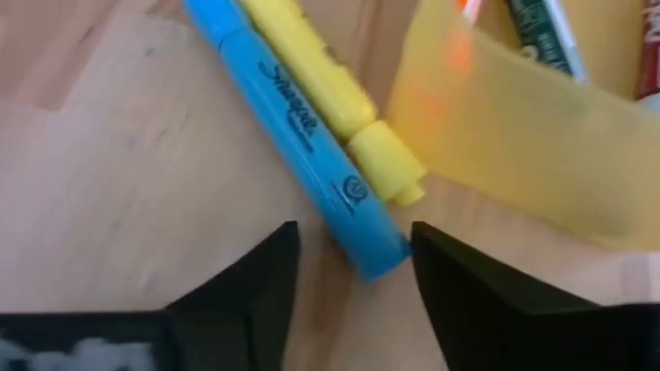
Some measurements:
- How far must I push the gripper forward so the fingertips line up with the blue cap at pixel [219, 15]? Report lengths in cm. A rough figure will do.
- 3 cm
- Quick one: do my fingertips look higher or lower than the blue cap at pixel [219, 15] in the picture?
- lower
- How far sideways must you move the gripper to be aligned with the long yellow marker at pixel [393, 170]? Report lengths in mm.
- 10 mm to the right
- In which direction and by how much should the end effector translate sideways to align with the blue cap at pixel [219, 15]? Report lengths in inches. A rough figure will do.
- 2 in to the left
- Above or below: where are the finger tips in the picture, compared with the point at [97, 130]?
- below
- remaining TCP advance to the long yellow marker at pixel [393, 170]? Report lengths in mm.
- 5 mm
